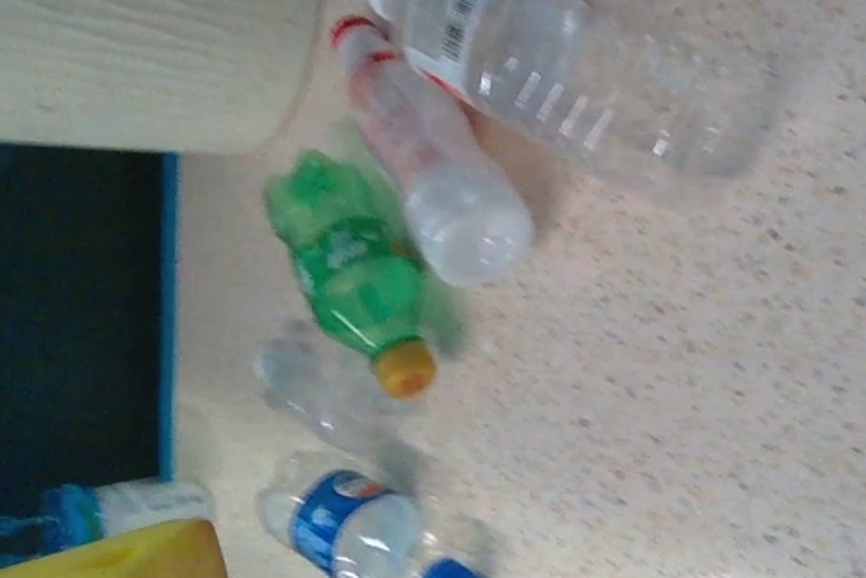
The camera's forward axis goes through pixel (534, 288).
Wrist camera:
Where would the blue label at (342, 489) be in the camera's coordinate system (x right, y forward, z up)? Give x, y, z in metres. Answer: -0.108, 0.408, -0.113
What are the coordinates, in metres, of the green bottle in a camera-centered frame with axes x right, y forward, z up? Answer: -0.088, 0.381, 0.000
